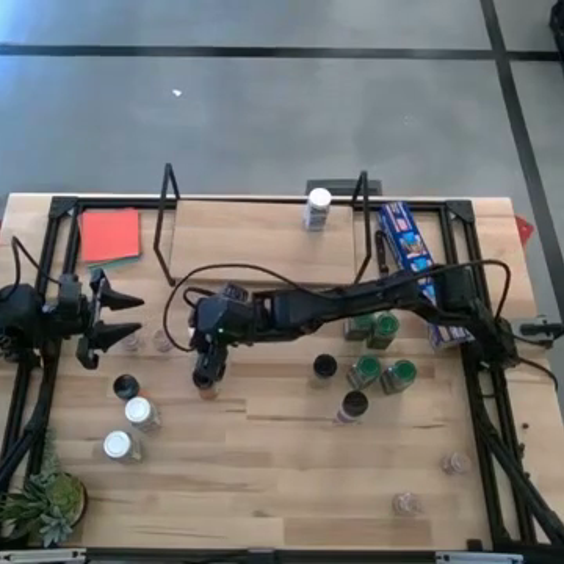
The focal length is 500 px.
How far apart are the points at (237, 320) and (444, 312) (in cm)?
30.2
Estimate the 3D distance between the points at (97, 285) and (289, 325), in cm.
37.3
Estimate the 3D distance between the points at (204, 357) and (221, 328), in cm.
12.0
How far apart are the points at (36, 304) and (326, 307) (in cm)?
46.8
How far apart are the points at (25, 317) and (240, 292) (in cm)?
37.0
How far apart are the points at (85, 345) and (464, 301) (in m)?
0.58
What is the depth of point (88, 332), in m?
0.83
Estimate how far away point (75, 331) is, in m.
0.86
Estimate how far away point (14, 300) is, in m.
0.79
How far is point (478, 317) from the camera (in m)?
0.73
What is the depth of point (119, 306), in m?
0.90
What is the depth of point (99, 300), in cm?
89.0
